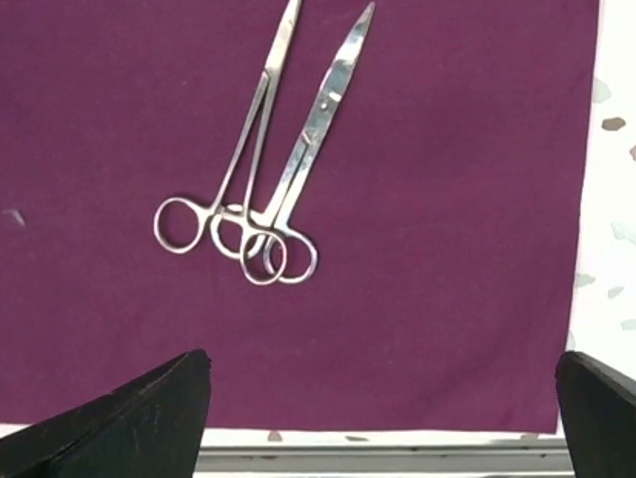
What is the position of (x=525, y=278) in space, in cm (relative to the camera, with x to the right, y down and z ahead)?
(10.3, 1.9, 29.1)

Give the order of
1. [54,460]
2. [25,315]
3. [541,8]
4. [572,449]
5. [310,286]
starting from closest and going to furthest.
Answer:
[54,460]
[572,449]
[541,8]
[310,286]
[25,315]

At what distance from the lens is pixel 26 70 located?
302 millimetres

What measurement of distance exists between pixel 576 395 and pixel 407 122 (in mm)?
177

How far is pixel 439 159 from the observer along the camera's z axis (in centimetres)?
28.1

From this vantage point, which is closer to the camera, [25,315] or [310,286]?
[310,286]

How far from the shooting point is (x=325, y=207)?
0.975 feet

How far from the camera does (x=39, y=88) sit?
304 millimetres

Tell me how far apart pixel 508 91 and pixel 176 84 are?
0.151 metres

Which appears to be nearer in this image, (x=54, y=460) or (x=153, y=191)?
(x=54, y=460)

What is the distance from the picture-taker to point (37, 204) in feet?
1.057

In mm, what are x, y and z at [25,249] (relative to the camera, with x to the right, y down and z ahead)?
(-150, 6, 331)

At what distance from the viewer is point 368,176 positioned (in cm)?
28.9

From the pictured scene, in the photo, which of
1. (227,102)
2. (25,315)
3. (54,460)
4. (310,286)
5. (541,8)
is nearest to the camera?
(54,460)

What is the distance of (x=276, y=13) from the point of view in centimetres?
27.5

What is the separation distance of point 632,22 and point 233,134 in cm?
18.3

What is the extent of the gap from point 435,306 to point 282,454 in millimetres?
129

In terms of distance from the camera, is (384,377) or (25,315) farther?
(25,315)

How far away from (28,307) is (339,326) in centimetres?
16.9

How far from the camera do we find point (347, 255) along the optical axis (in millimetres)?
303

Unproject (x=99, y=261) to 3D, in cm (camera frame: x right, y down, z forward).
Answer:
(-11.2, 1.2, 32.6)

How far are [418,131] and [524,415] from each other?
0.162 meters

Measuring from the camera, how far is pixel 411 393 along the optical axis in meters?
0.320
